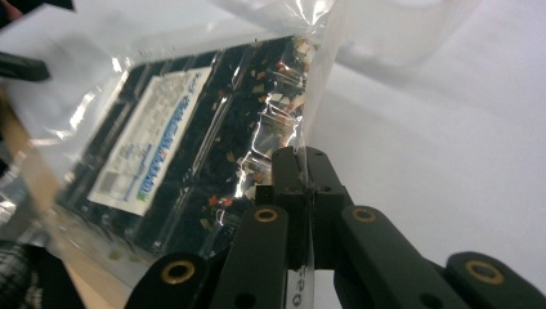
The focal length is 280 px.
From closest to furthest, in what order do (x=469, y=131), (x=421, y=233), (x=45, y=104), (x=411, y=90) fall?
(x=421, y=233)
(x=469, y=131)
(x=411, y=90)
(x=45, y=104)

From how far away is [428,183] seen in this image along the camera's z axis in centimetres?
16.5

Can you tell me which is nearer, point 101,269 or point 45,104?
point 101,269

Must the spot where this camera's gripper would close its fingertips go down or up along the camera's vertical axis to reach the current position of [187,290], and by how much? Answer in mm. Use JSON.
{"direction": "down", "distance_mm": 18}

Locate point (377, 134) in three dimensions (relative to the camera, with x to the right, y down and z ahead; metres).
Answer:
(0.071, -0.013, 0.187)

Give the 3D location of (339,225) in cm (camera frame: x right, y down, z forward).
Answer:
(1.7, 1.8, 7.0)

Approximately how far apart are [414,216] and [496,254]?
0.133ft

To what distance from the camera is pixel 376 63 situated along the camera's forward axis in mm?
216

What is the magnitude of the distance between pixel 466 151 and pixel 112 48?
345 millimetres

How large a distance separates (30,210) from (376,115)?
0.912 ft

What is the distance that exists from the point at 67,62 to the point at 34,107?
0.208ft

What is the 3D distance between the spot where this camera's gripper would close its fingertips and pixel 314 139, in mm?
89

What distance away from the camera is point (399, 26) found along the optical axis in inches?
9.04

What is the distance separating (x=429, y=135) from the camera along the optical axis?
0.179 metres

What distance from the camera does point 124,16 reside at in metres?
0.336

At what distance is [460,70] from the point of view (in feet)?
0.646

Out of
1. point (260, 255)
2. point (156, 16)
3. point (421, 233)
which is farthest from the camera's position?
point (156, 16)

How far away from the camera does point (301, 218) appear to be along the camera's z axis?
79mm

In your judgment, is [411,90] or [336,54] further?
[336,54]

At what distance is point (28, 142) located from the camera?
0.865 feet

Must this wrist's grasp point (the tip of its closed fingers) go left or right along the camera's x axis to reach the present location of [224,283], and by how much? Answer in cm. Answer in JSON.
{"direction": "left", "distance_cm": 1.7}

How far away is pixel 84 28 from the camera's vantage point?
0.340m

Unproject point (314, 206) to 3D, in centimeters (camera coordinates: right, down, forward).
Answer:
(1.2, 1.4, 7.7)

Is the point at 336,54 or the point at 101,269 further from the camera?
the point at 336,54

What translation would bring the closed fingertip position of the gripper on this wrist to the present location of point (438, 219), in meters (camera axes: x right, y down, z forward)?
(0.083, 0.030, 0.042)

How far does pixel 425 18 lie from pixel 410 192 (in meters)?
0.154

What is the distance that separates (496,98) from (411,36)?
7.8cm
